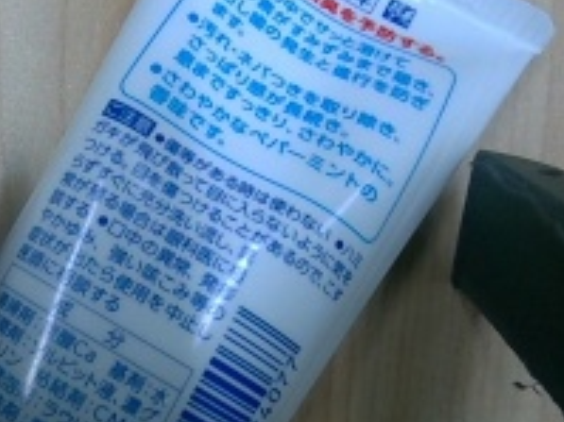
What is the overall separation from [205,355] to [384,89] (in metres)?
0.047

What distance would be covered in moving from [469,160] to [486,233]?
0.022 metres

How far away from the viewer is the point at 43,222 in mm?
81

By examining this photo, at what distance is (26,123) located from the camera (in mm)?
98

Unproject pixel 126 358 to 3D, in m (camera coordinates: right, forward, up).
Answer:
(-0.022, 0.084, -0.021)

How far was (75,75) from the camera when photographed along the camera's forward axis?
0.100 meters

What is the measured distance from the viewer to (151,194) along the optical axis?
0.285 feet

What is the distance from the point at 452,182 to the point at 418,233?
0.011 m

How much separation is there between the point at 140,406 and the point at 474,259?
0.172 ft

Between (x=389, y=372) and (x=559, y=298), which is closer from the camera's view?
(x=559, y=298)

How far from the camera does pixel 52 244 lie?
0.082m

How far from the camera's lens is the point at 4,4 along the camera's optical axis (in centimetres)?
9.8

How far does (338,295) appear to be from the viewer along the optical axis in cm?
9.3

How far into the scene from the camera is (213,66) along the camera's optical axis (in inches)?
3.58

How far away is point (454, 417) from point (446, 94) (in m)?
0.053

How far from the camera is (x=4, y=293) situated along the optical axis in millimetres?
78

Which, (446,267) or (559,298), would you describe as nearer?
(559,298)

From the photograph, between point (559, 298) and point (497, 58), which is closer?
point (559, 298)

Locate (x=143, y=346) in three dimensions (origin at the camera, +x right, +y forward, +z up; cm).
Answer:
(-2.0, 8.5, -1.9)

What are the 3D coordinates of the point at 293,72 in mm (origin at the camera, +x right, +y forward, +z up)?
(1, 93, 21)

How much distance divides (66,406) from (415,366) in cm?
5.7
